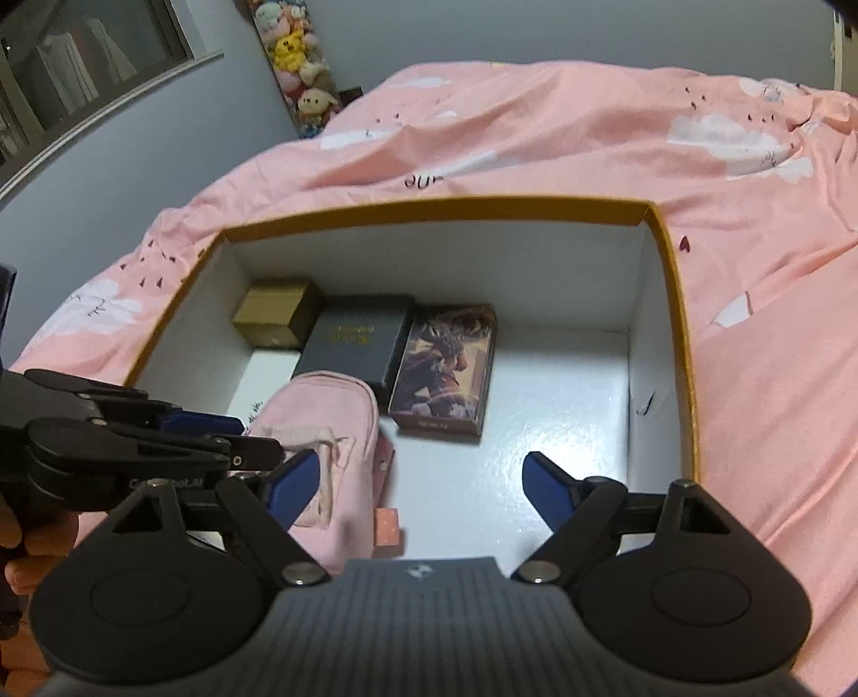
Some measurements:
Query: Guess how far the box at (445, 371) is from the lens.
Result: 25.3 centimeters
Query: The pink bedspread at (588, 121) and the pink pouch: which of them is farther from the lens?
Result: the pink bedspread
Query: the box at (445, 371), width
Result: 5.8 centimeters
